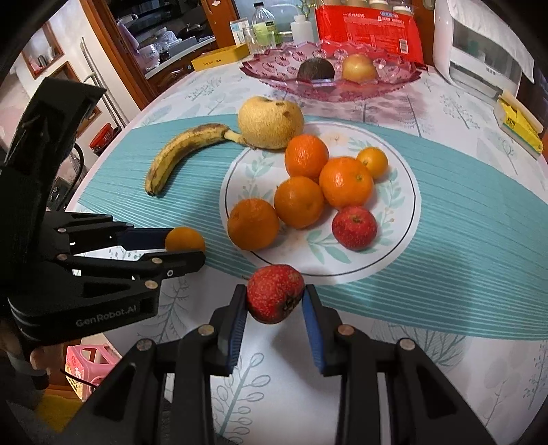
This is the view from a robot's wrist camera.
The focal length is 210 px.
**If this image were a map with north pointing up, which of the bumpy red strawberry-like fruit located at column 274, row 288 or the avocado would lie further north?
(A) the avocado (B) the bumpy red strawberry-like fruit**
A

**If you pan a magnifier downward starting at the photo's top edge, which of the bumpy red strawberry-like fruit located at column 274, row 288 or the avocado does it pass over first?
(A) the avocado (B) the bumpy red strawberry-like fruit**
A

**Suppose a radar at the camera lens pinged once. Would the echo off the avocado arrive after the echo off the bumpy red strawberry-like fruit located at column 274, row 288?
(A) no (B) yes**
B

